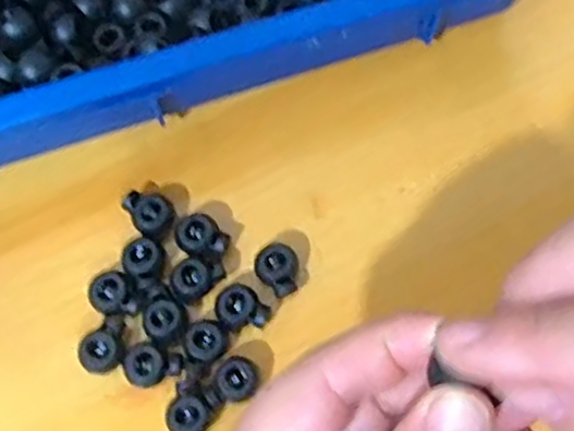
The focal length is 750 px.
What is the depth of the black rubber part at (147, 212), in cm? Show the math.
Opposite edges: (124, 208), (174, 208)
Actual size ≈ 2.1 cm
Size in pixels = 174 - 124 = 50 px
Distance from the camera = focal length · actual size / size in pixels = 750 · 2.1 / 50 = 31.5 cm
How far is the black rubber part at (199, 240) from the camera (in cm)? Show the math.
Opposite edges: (174, 238), (230, 238)
Actual size ≈ 2.3 cm
Size in pixels = 230 - 174 = 56 px
Distance from the camera = focal length · actual size / size in pixels = 750 · 2.3 / 56 = 30.8 cm
